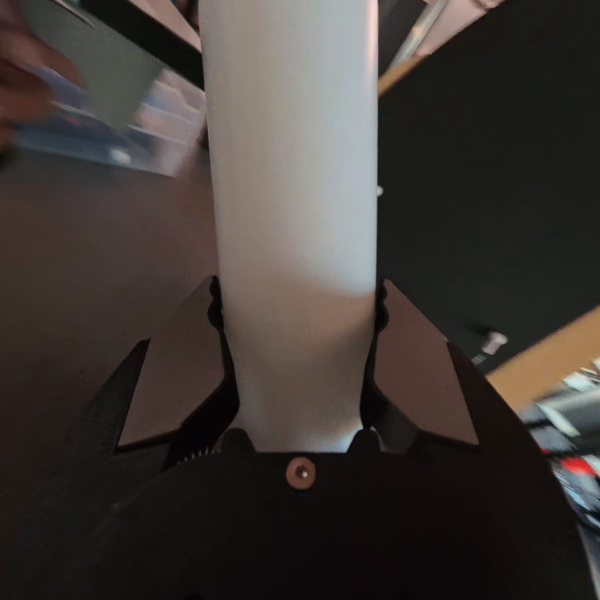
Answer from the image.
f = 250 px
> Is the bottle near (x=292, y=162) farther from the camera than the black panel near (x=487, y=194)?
No
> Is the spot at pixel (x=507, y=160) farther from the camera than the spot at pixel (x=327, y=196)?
Yes
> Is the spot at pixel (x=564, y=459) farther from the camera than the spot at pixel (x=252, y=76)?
Yes
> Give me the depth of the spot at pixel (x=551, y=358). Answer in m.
0.232m
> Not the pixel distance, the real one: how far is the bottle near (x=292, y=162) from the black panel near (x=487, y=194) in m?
0.246m
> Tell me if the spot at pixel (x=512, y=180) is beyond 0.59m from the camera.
No
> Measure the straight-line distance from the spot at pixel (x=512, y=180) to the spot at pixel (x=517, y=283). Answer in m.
0.098m
